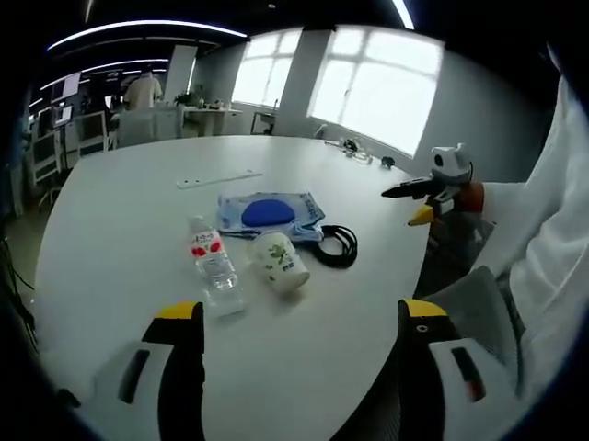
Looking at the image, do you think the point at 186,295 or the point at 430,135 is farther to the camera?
the point at 430,135

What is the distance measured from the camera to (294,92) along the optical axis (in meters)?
2.724

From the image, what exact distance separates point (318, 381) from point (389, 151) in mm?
2510

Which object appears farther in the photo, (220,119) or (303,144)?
(220,119)

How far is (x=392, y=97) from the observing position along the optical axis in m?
1.933

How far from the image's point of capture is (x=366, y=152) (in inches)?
71.45

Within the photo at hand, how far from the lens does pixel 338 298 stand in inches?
11.56

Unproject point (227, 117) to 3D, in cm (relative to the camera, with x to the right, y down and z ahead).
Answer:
(-130.1, -180.1, 291.4)

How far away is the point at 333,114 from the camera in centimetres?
252.8

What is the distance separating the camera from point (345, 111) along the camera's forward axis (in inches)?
94.36

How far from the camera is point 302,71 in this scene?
8.216 ft

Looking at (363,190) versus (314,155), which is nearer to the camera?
(363,190)

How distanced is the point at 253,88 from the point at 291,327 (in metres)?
4.321

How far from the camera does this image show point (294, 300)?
0.271 meters

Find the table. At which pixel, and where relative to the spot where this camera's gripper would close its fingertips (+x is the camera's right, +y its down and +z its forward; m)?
(138, 211), offset (-0.360, -0.067, 0.194)

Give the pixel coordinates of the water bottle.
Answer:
(216, 264)

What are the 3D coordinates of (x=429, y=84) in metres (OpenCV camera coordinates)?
(1.567, -1.657, 1.546)

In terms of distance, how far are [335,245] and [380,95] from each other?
2521 mm

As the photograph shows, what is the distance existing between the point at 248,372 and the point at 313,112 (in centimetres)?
315.4
